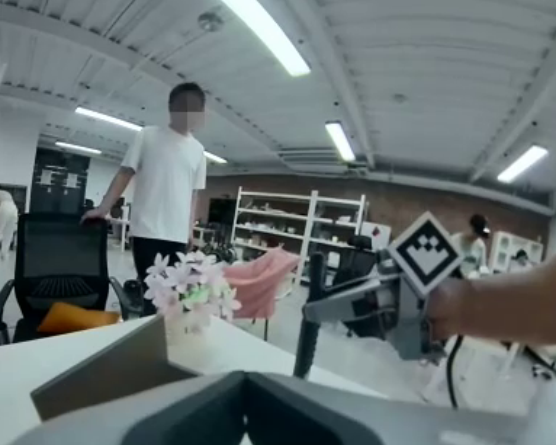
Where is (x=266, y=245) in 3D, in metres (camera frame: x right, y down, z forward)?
(-0.260, 0.516, 5.062)

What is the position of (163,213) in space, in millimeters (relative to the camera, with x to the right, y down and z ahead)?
(-646, -72, 1147)

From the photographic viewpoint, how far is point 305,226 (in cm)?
484.3

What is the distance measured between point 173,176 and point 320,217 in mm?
3837

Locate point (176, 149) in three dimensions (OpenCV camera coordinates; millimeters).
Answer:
(-567, -443, 1175)

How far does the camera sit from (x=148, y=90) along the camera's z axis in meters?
2.841

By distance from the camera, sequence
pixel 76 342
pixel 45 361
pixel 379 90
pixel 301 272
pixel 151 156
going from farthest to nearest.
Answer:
pixel 301 272 > pixel 379 90 > pixel 151 156 > pixel 76 342 > pixel 45 361

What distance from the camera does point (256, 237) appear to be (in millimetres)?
5152

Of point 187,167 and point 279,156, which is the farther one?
point 279,156

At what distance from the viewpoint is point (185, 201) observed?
1247mm

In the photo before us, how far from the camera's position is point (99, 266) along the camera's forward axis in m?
0.900

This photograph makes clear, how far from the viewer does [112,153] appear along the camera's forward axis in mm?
4587

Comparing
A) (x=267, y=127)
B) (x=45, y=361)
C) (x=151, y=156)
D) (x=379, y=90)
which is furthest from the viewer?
(x=267, y=127)

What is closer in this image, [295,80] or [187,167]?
[187,167]

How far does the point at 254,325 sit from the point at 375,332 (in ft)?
7.095

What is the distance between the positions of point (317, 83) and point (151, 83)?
2257 mm

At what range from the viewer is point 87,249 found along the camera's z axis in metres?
0.885

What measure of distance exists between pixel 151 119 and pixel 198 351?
4731 mm

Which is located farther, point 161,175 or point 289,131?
point 289,131

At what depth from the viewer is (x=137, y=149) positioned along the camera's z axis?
42.64 inches

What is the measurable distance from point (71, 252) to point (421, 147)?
461.6cm

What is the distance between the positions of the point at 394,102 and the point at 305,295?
320.6cm

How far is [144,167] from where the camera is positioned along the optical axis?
110.0cm
